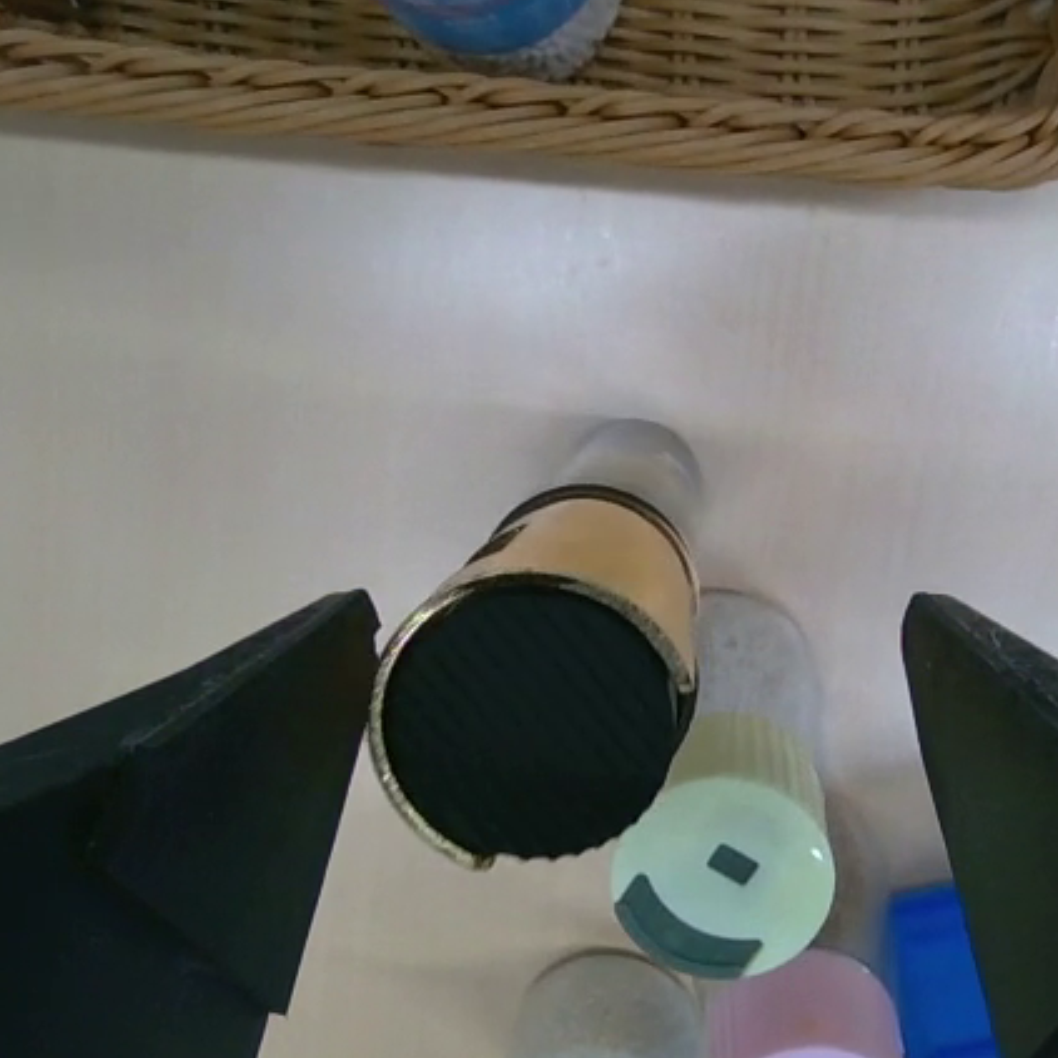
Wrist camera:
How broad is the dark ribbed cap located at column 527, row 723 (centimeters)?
3.8 centimeters or so.
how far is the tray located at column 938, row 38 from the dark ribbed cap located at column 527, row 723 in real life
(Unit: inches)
About 8.7 inches.
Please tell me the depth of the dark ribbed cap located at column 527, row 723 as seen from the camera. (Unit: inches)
Approximately 5.0 inches.
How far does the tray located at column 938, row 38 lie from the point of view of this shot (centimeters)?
Depth: 25.9 centimeters.
